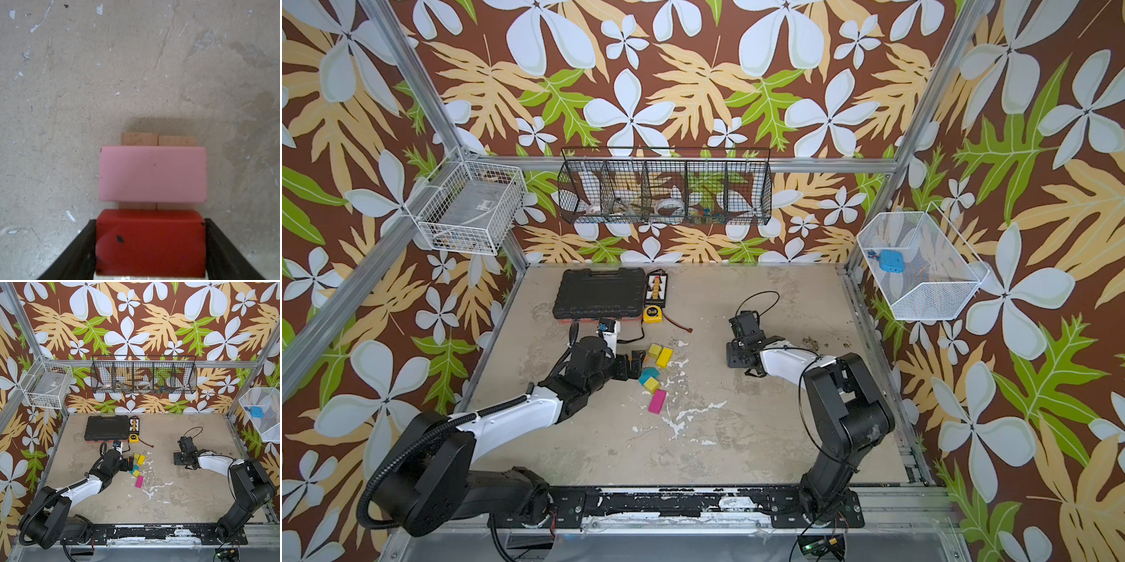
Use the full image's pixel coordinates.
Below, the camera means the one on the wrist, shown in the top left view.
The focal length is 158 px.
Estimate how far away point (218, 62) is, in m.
0.122
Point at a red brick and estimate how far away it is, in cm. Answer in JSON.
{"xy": [150, 242], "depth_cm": 8.3}
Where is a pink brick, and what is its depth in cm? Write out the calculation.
Position in the image: (152, 173)
Opposite edges: (99, 173), (206, 175)
Size in the image = √((206 - 99)² + (175 - 173)²) = 107 px
True size ≈ 6.0 cm
Depth = focal length · true size / size in the image = 158 · 6.0 / 107 = 8.9 cm
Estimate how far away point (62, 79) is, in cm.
12.3
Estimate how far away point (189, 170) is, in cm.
8.8
